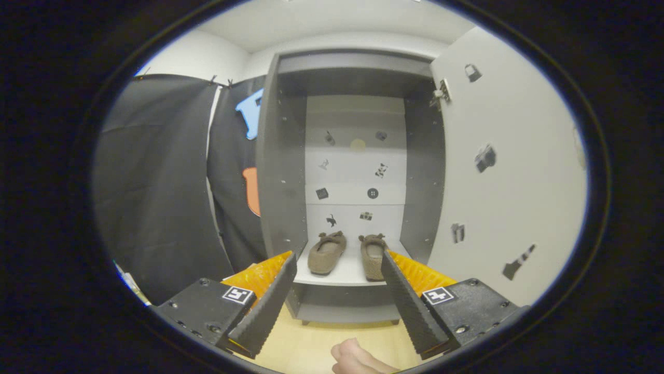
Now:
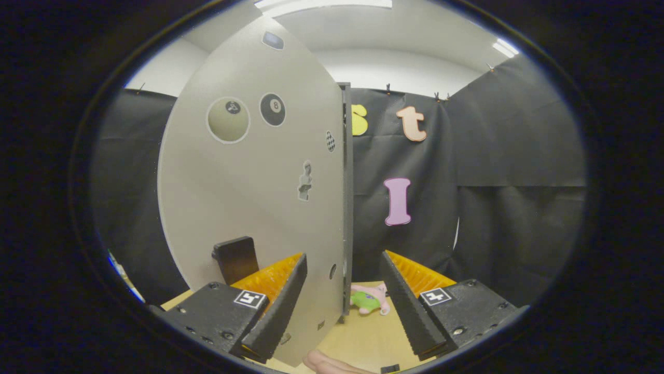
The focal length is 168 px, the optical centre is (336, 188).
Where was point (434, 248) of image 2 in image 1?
hidden
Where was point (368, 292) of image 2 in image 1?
hidden
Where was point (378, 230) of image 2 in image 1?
hidden
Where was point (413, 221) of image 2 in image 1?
hidden
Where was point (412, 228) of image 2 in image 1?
hidden
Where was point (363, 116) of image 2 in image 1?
hidden
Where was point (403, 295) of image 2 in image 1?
on the gripper
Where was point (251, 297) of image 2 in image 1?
on the gripper
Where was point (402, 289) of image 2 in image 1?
on the gripper
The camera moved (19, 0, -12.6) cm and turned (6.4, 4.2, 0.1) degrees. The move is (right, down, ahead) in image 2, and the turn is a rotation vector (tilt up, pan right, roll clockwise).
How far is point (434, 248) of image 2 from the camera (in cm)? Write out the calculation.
Match in image 1: hidden, so can't triangulate
Depth ≈ 88.4 cm
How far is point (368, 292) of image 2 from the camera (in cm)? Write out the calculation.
Match in image 1: hidden, so can't triangulate
Depth ≈ 57.2 cm
